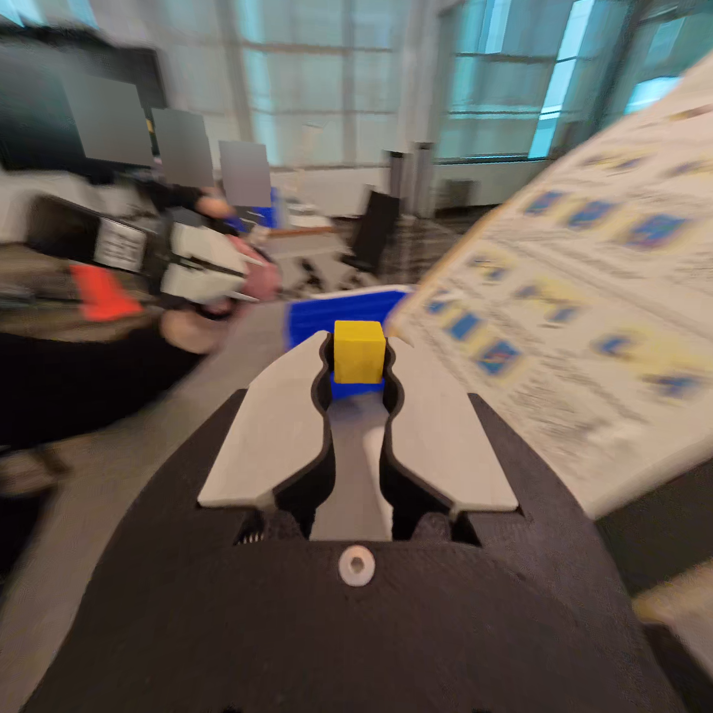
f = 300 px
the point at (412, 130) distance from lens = 465.4 cm
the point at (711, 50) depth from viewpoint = 338.7 cm
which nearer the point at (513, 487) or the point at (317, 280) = the point at (513, 487)
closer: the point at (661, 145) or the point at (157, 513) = the point at (157, 513)
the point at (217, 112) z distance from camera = 402.0 cm
